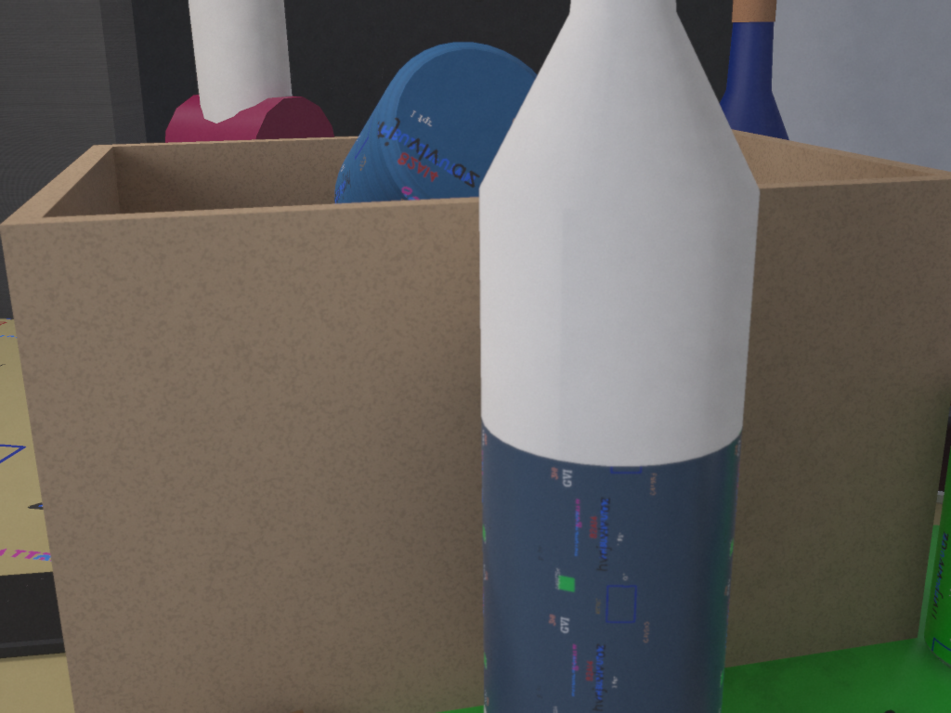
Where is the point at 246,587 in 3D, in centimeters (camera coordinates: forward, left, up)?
(40.3, 9.0, -9.1)

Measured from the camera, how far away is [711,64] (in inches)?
150.37

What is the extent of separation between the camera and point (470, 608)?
0.429 m

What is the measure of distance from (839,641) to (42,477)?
0.358m

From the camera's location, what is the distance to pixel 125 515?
38.3 centimetres

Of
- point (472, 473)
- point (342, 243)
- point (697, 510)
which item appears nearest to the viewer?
point (697, 510)

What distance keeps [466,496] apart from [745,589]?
0.141m

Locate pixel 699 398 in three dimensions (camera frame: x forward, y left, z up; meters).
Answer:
(0.307, -0.068, -0.013)

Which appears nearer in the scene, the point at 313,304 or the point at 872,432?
the point at 313,304

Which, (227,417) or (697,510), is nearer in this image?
(697,510)

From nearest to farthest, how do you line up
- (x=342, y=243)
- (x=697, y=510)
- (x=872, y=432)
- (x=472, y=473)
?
(x=697, y=510)
(x=342, y=243)
(x=472, y=473)
(x=872, y=432)

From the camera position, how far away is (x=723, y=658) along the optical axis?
0.357 m

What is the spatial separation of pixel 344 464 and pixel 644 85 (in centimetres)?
18.8

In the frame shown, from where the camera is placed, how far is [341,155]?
23.86 inches

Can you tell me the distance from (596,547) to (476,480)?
10.2 cm

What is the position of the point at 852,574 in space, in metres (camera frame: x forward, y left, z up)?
(0.470, -0.173, -0.100)

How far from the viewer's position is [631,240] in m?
0.287

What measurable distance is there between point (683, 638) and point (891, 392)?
0.177 metres

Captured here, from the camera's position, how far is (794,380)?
432mm

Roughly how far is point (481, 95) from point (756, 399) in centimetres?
17.8

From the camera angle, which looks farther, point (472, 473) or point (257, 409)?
point (472, 473)

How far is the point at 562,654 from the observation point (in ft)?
1.091

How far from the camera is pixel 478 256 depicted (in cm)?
38.4
